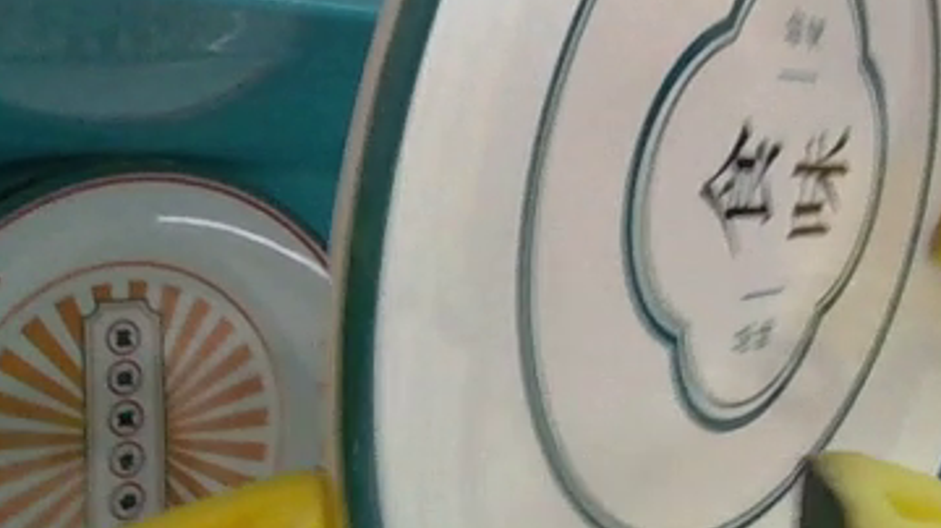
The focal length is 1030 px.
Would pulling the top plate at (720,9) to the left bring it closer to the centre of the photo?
Yes.

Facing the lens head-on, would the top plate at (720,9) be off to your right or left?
Left.

